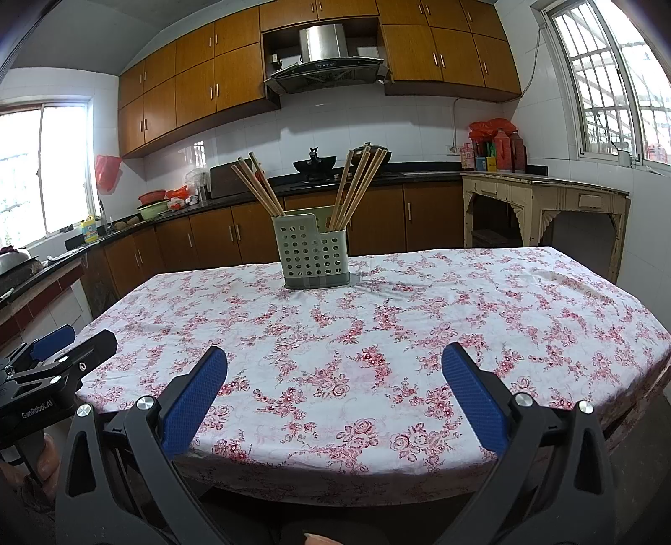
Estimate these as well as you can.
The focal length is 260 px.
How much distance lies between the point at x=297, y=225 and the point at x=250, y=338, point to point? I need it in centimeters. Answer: 21.0 cm
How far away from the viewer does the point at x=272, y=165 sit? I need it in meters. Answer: 2.039 m
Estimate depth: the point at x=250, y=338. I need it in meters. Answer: 0.358 m
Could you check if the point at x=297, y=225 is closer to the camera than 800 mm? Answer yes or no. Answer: Yes
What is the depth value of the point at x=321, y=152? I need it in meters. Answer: 1.978 m
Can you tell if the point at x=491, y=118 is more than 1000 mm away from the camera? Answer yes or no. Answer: Yes
